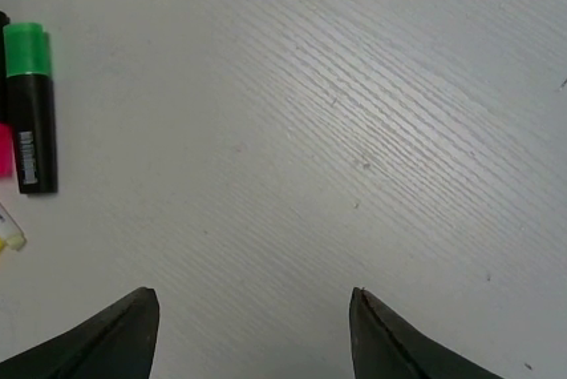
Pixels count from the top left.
Q1. With the gripper opened to 60 millimeters, will the green cap fit between the fingers? Write 1 for yes and 0 for no.
A1. 1

Q2. Depth of the green cap from the viewer? Roughly is fine.
A2. The photo places the green cap at a depth of 318 millimeters.

